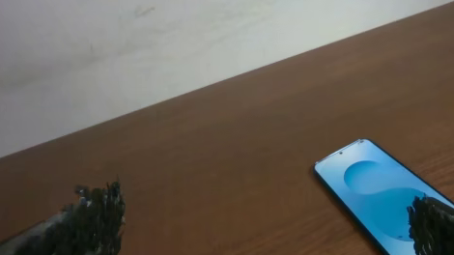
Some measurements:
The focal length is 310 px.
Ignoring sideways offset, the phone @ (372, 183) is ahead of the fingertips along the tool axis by 7 inches.
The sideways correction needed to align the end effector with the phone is 4 inches right.
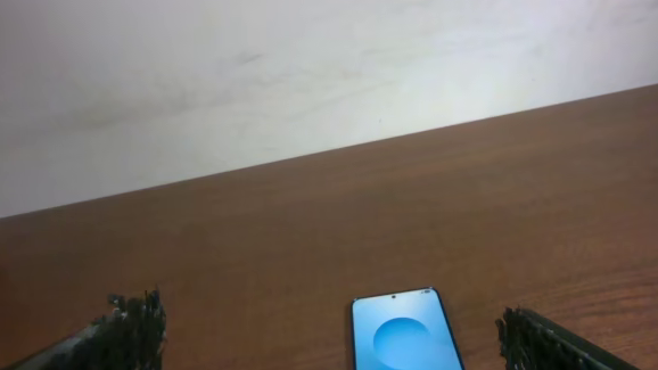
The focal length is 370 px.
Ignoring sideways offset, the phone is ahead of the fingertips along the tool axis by 5 inches.
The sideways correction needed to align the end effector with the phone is 2 inches right.
